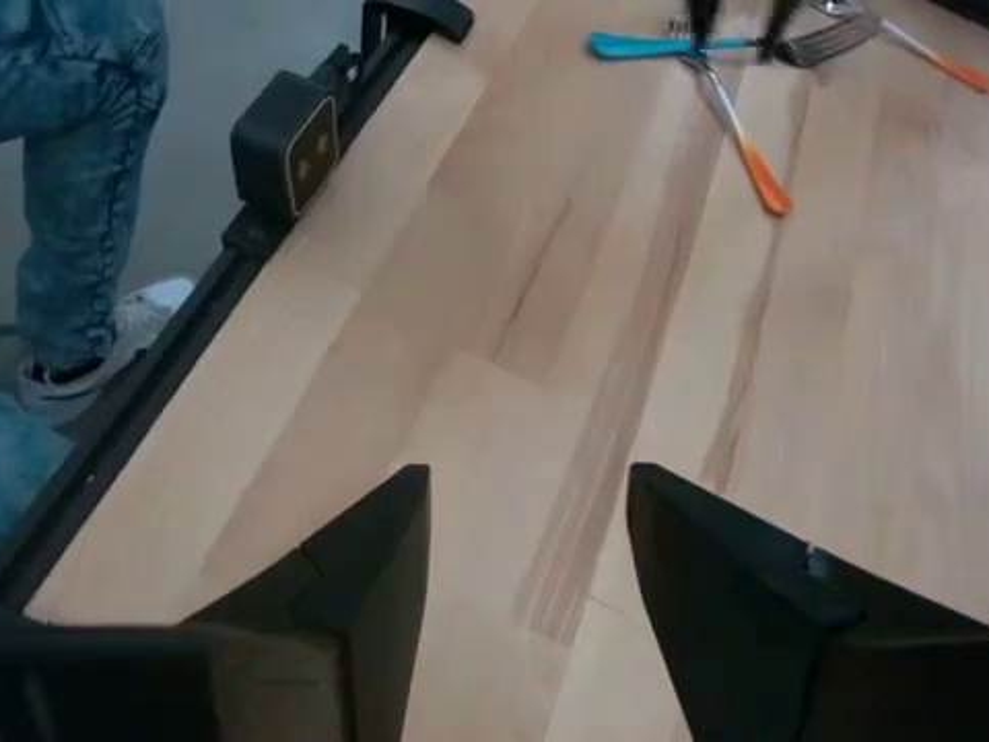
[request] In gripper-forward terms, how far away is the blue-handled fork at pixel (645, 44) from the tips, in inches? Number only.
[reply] 14.8
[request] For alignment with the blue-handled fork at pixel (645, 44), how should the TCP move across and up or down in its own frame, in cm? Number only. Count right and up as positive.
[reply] (10.3, 10.3)
